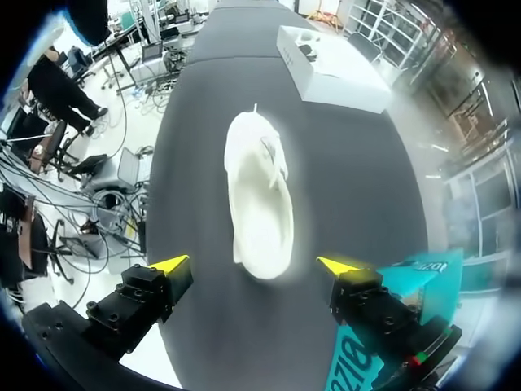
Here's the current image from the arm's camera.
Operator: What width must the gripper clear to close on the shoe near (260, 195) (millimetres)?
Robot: Just about 75 millimetres.
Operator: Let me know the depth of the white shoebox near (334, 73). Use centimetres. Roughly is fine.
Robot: It's roughly 29 centimetres from the lens.
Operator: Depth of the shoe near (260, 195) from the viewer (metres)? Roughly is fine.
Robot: Around 0.22 metres.
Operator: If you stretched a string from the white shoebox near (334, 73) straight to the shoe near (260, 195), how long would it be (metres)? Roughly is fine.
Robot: 0.35 metres
